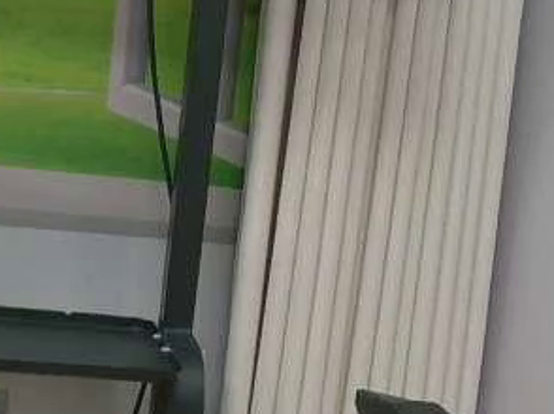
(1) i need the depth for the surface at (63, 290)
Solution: 102 cm.
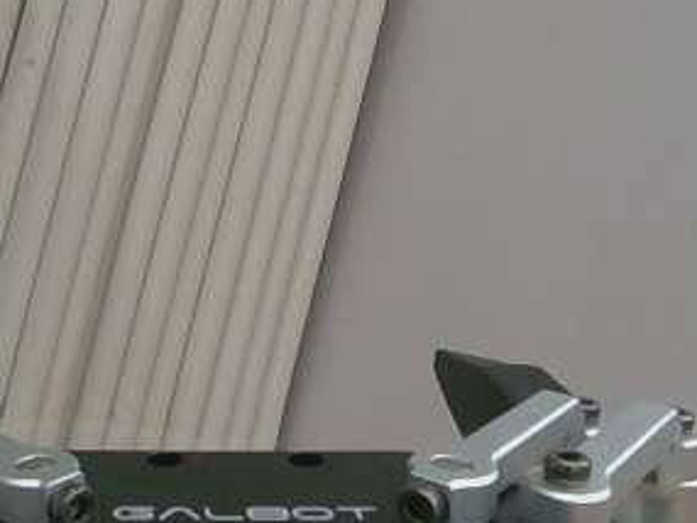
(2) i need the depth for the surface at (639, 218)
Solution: 68 cm.
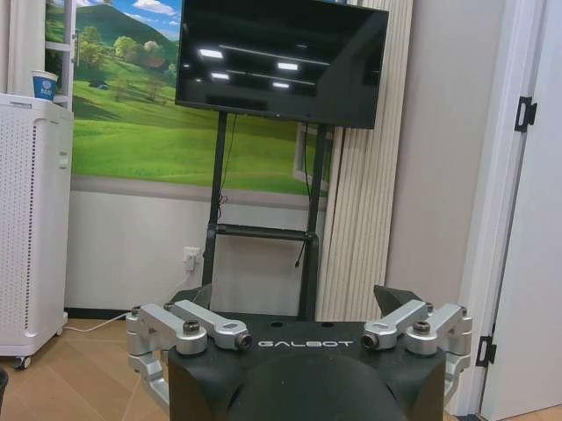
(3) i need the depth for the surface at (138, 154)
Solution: 175 cm.
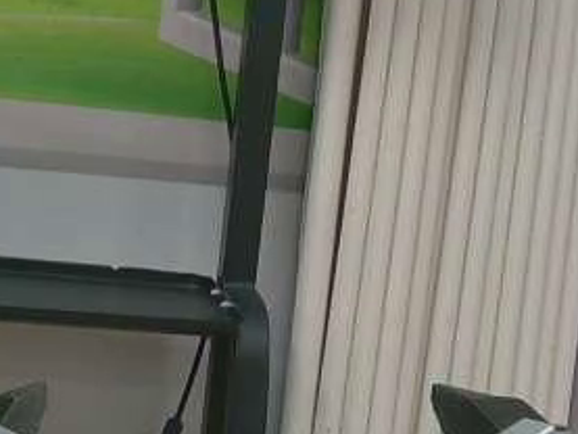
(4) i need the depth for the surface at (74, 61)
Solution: 98 cm.
